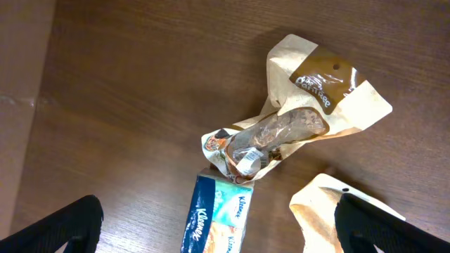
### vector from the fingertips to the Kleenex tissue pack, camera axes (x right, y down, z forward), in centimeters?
(-0.7, 8.0, 19.0)

